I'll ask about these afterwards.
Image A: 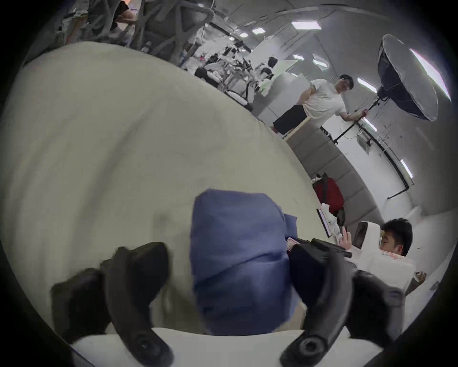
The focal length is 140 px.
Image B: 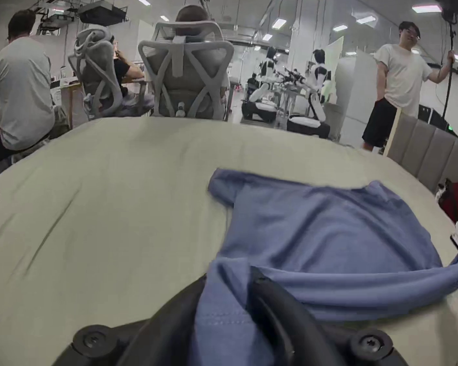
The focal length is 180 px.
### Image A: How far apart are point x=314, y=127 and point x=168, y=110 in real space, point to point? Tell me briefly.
1233 mm

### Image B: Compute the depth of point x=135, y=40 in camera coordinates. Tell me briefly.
Roughly 4198 mm from the viewpoint.

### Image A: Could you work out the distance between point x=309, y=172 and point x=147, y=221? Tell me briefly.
About 1150 mm, straight-line.

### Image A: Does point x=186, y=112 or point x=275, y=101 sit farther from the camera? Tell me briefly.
Point x=275, y=101 is further away.

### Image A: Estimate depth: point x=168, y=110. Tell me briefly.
I'd estimate 244 mm.

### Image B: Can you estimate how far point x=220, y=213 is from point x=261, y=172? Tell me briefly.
Just about 204 mm.

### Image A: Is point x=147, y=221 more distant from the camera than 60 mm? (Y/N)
Y.

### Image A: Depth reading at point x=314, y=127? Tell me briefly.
It's about 1009 mm away.

